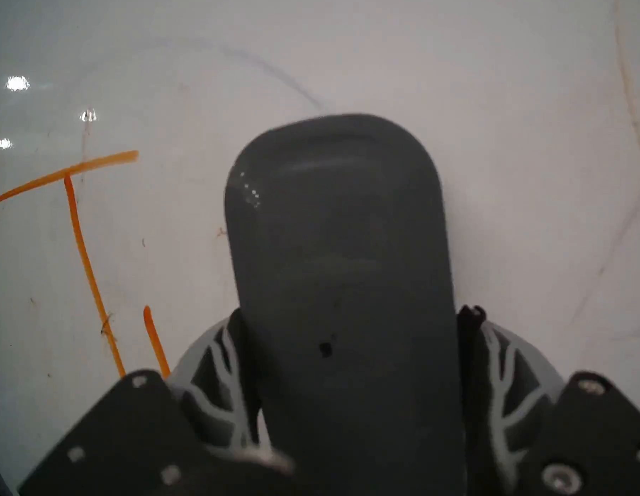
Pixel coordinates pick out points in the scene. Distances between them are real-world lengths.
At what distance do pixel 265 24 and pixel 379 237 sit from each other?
0.246 ft

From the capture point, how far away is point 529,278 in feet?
0.303

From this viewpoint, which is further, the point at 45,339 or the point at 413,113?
the point at 45,339

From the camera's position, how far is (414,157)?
7.6 centimetres

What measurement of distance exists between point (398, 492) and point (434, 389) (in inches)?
1.45

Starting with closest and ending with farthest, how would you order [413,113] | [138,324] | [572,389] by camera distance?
[572,389] < [413,113] < [138,324]

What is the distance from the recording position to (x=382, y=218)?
3.06 inches

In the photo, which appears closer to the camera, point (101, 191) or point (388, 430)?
point (388, 430)

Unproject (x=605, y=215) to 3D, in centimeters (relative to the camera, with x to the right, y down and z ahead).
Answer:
(7.9, -0.9, 8.1)

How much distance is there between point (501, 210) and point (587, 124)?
0.033 m

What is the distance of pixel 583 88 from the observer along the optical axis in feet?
0.250

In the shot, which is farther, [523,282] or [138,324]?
[138,324]

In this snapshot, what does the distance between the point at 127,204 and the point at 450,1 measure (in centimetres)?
12.9

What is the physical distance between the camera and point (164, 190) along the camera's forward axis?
124 millimetres

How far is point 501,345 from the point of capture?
0.293 feet

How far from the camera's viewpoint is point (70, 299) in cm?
15.4

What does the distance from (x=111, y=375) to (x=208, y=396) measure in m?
0.105

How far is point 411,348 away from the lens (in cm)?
8.7

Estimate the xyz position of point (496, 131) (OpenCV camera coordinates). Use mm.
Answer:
(48, -32, 86)

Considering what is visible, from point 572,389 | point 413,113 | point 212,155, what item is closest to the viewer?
point 572,389

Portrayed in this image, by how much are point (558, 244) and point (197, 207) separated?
0.378ft

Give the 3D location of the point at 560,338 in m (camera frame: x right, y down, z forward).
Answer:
(0.072, 0.028, 0.093)

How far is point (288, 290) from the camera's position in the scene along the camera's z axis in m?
0.090
